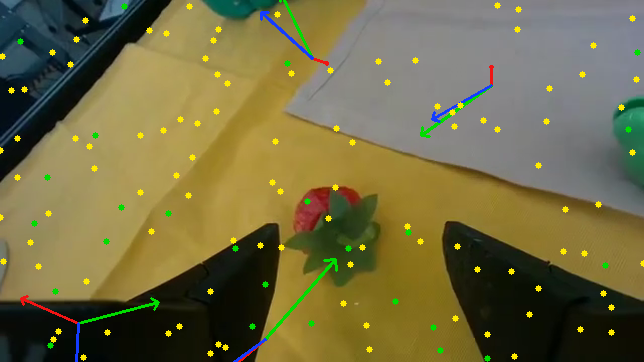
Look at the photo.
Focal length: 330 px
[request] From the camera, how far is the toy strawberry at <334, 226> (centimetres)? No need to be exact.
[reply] 12cm.
